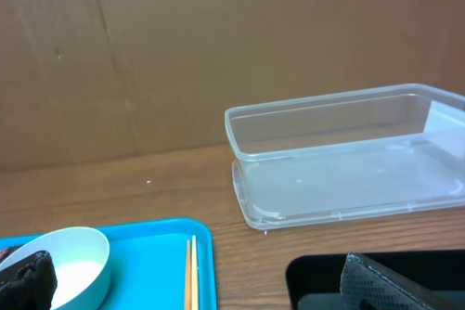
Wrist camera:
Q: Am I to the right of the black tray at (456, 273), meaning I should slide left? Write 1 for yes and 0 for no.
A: 0
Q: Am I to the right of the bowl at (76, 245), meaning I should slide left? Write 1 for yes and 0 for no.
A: 1
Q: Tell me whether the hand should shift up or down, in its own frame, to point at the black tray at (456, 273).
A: down
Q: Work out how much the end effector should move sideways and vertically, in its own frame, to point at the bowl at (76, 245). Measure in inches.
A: 5.7 in to the left, 6.8 in down
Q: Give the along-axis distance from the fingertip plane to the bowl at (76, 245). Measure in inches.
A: 8.2 in
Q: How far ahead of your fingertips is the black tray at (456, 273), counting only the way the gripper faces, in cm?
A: 12.1 cm
